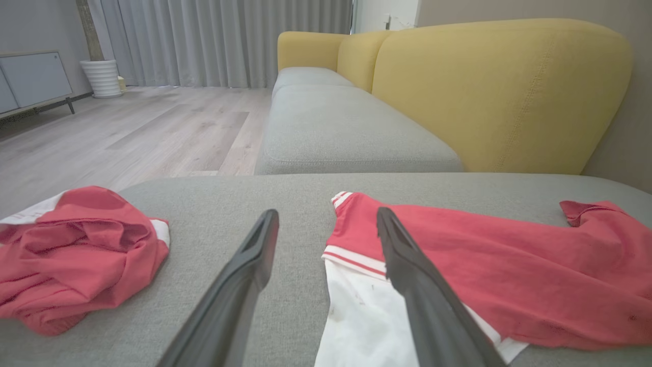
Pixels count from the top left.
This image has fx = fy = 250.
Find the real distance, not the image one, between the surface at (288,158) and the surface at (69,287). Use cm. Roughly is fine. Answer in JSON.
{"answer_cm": 47}

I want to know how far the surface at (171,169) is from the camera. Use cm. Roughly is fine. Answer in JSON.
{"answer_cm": 125}

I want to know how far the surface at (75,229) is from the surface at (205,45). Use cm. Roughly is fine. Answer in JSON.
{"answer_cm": 382}

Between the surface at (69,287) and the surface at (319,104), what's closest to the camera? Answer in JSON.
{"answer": "surface at (69,287)"}

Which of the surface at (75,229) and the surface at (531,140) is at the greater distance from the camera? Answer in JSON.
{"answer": "surface at (531,140)"}

